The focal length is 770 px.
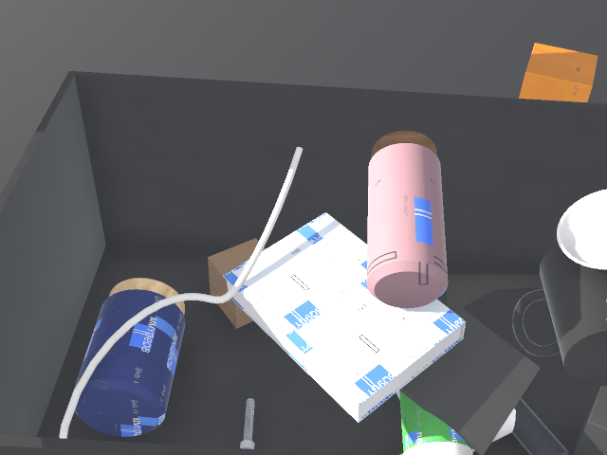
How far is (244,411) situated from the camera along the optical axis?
0.707 metres

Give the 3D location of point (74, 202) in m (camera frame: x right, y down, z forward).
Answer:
(-0.221, -0.024, 0.747)

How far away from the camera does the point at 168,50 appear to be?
1149mm

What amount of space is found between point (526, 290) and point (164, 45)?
64.2 cm

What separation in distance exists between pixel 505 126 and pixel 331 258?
0.713 ft

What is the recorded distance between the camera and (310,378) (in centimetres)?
73.7

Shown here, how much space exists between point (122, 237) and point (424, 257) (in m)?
0.396

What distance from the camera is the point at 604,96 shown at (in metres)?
1.245

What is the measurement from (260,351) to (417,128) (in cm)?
26.8

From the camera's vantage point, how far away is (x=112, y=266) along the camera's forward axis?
84.2 centimetres

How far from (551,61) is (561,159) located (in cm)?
11.2

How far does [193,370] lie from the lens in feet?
2.430

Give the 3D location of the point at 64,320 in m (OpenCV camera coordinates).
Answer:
(-0.228, 0.089, 0.737)

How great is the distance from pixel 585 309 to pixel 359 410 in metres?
0.215

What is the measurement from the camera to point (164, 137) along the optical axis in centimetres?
76.6

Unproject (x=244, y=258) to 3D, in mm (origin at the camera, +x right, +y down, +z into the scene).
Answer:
(-60, 31, 778)

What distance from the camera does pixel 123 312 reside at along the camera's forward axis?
2.257 ft

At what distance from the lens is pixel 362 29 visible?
114.3cm
